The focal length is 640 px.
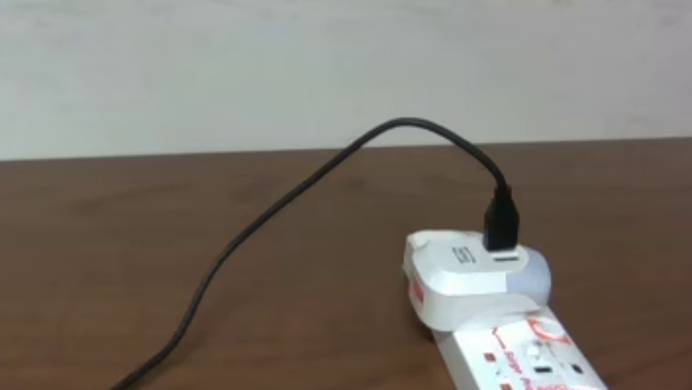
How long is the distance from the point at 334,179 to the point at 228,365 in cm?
24.8

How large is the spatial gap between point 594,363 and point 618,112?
1.192 feet

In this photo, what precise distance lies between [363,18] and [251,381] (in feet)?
1.181

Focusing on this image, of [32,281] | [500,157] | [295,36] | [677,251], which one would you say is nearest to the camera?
[32,281]

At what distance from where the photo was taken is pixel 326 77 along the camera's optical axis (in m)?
0.600

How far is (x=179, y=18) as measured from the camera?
0.553m

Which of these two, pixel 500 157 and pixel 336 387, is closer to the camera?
pixel 336 387

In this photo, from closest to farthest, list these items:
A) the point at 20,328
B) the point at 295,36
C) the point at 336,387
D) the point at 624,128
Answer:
the point at 336,387 < the point at 20,328 < the point at 295,36 < the point at 624,128

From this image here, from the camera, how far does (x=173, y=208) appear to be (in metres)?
0.509

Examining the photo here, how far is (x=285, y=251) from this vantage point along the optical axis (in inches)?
17.95

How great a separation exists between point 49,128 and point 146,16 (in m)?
0.142

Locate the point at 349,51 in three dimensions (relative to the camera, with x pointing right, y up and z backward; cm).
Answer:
(0.1, 12.7, -59.3)

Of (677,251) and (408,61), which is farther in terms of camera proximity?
(408,61)

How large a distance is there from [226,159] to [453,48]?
0.228 meters

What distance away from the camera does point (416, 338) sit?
1.237 feet

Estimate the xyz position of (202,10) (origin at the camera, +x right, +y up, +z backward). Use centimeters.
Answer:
(-12.5, 16.0, -55.3)

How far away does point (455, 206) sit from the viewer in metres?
0.523

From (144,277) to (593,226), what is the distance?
329mm

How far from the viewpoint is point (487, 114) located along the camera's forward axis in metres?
0.644

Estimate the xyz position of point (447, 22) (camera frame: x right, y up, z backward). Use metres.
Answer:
(0.086, 0.150, -0.597)

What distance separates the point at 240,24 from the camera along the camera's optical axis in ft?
1.851

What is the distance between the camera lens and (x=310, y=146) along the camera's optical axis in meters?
0.627

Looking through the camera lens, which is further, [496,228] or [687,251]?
[687,251]
